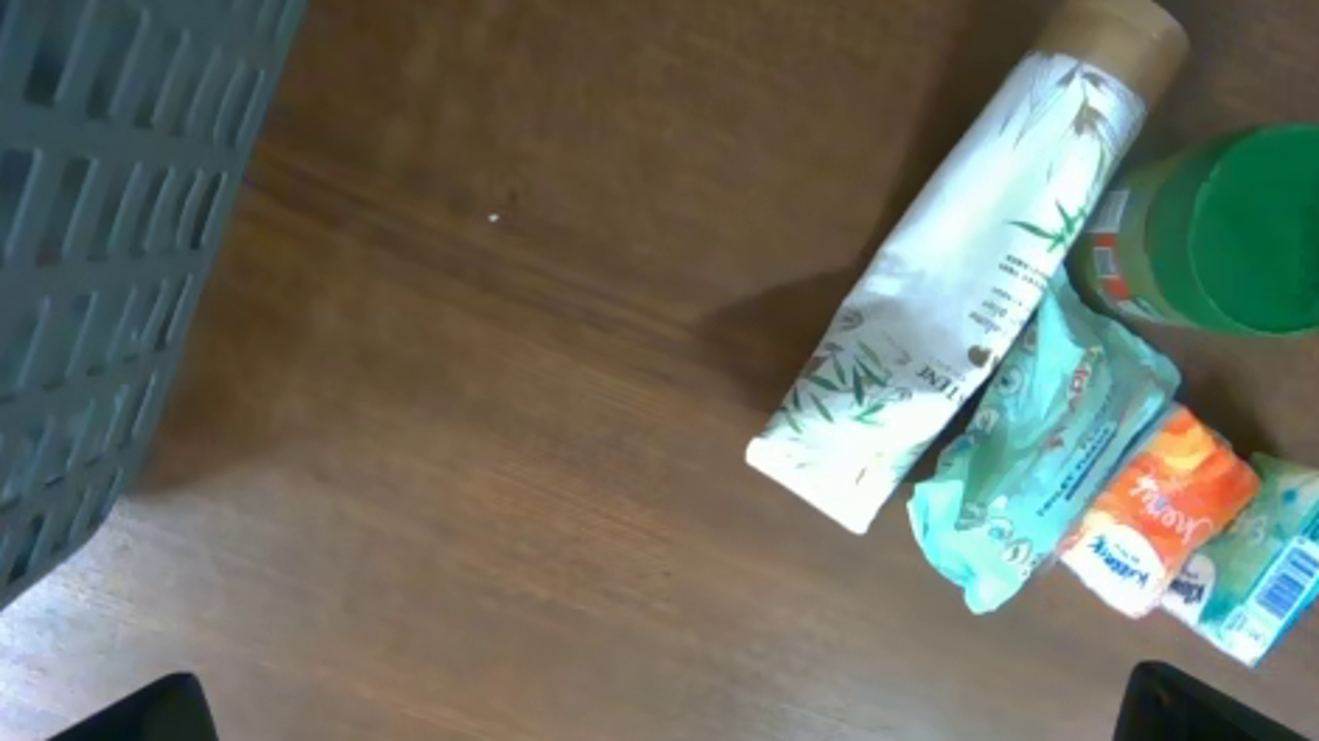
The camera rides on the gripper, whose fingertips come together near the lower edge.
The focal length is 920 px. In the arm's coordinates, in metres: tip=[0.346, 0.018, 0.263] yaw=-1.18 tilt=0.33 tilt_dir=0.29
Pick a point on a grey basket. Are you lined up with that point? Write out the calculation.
Grey basket: at (32, 35)
Going straight down, the gripper lands at: (646, 397)
Offset right in the picture ≈ -0.119 m
Offset up in the picture ≈ 0.091 m
Picture right, in the arm's axes = (cos(yaw), sin(yaw)) = (cos(-1.18), sin(-1.18)) = (0.381, -0.925)
Picture up, in the arm's axes = (-sin(yaw), cos(yaw)) = (0.925, 0.381)
Move = offset right × picture right + offset up × picture up = -0.119 × (0.381, -0.925) + 0.091 × (0.925, 0.381) = (0.039, 0.145) m
Goal = tip + move = (0.346, 0.018) + (0.039, 0.145) = (0.385, 0.163) m
Length of the move = √(0.039² + 0.145²) = 0.150 m
Lined up (within 0.02 m)? 0.150 ≥ 0.02, so no
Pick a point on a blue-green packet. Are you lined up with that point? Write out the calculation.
Blue-green packet: at (1247, 588)
Going straight down, the gripper lands at: (646, 397)
Offset right in the picture ≈ 0.222 m
Offset up in the picture ≈ -0.063 m
Picture right, in the arm's axes = (cos(yaw), sin(yaw)) = (cos(-1.18), sin(-1.18)) = (0.381, -0.925)
Picture up, in the arm's axes = (-sin(yaw), cos(yaw)) = (0.925, 0.381)
Move = offset right × picture right + offset up × picture up = 0.222 × (0.381, -0.925) + (-0.063) × (0.925, 0.381) = (0.026, -0.229) m
Goal = tip + move = (0.346, 0.018) + (0.026, -0.229) = (0.372, -0.211) m
Length of the move = √(0.026² + (-0.229)²) = 0.230 m
Lined up (within 0.02 m)? 0.230 ≥ 0.02, so no
